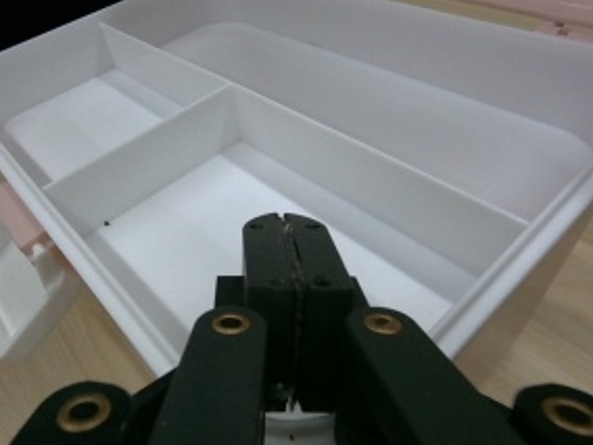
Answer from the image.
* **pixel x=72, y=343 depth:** 9 inches
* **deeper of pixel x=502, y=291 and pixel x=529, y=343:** Pixel x=529, y=343
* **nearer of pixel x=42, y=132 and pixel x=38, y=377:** Pixel x=42, y=132
